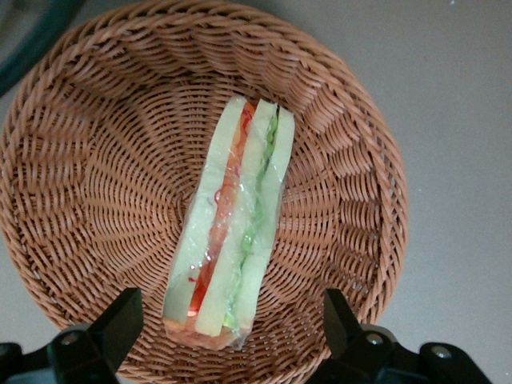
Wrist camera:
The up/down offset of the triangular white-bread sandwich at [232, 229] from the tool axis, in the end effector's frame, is 3 cm up.
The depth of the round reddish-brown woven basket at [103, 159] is 26 cm.
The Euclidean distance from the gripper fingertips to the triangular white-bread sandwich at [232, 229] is 3 cm.
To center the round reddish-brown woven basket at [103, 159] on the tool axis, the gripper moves 12 cm left and 7 cm up.
